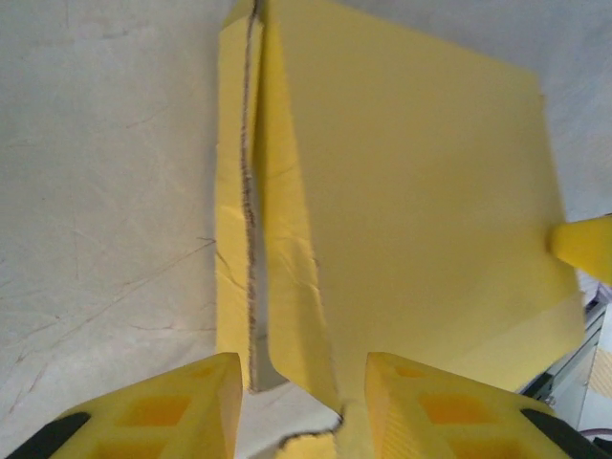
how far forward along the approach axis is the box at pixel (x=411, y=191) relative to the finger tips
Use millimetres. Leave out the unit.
68

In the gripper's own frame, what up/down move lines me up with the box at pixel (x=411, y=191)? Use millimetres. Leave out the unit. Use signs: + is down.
-23

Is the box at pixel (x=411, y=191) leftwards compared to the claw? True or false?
false

